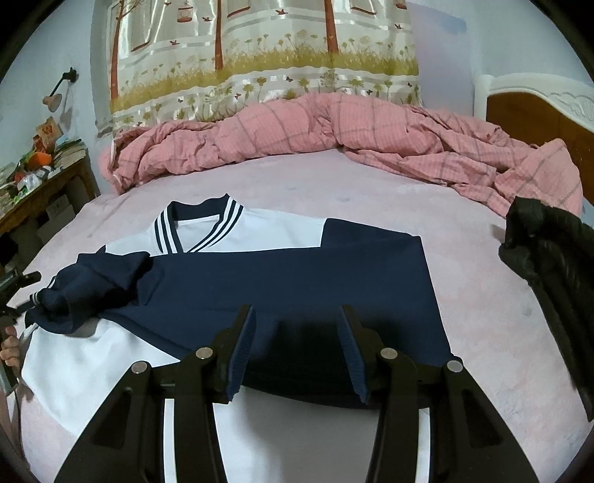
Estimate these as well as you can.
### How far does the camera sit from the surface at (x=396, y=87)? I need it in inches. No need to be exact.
30in

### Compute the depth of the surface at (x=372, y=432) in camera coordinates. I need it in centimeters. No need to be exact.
12cm

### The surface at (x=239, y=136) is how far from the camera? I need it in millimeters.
649mm

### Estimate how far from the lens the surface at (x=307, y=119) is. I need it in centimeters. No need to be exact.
67cm

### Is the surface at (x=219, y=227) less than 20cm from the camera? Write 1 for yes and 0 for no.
0

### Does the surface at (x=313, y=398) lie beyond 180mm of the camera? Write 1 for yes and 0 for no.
0

